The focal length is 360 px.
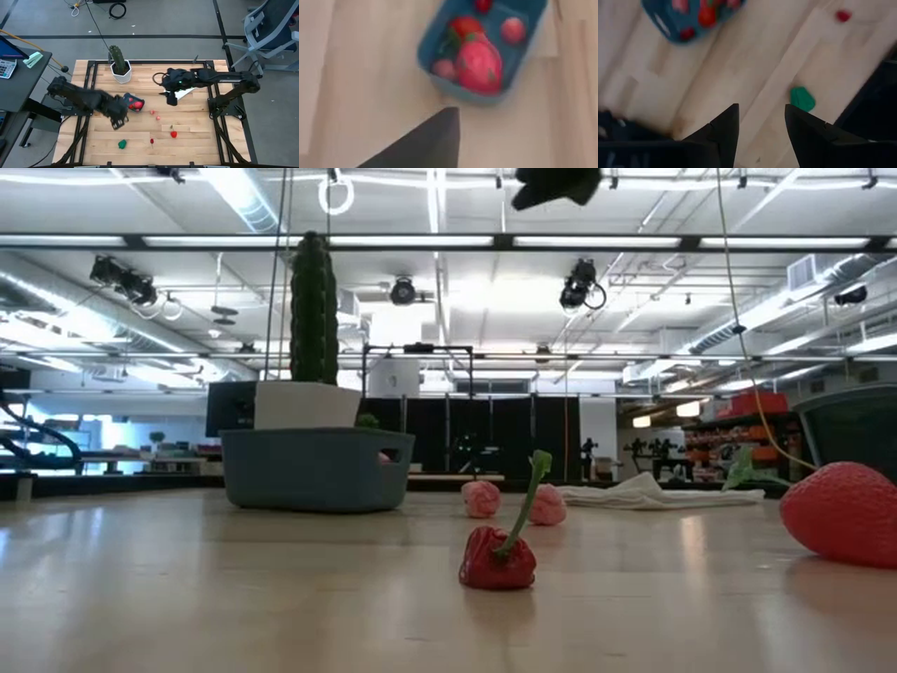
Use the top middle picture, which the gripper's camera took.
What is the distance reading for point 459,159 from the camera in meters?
0.383

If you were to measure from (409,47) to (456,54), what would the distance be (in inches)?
2.40

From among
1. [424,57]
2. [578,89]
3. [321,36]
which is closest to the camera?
[424,57]

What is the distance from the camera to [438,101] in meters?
0.408

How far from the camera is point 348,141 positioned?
39.8cm

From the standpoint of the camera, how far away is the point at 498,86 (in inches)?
14.58

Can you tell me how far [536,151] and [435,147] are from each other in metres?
0.319

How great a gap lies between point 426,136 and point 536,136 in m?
0.319

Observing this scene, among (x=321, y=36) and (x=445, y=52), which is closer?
(x=445, y=52)

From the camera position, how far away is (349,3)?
46.5 centimetres

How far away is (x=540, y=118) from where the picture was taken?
393mm

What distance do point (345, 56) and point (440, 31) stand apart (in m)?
0.120

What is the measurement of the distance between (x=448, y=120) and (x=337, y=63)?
36.1 cm

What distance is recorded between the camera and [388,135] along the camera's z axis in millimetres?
398

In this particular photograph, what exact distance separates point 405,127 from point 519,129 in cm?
12.2

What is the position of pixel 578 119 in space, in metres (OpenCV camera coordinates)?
(0.145, 0.040, 0.389)

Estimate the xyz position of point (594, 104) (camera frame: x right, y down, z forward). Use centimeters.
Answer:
(16.5, 2.3, 39.4)

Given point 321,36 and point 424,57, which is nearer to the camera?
point 424,57

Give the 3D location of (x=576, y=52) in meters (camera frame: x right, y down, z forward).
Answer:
(0.155, -0.037, 0.420)

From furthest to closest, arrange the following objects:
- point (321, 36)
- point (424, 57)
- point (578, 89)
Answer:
point (321, 36) → point (578, 89) → point (424, 57)

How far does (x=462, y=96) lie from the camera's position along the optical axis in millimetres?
385

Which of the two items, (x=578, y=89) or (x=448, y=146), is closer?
(x=448, y=146)

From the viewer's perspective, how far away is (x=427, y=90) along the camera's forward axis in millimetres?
413
